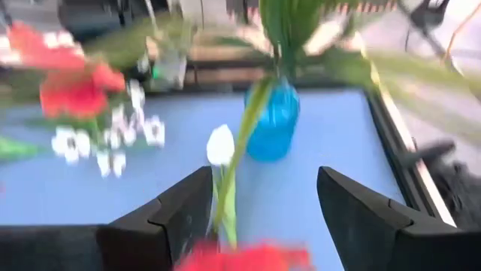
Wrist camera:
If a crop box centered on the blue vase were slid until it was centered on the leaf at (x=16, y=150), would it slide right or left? left
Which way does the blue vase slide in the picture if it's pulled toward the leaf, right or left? left
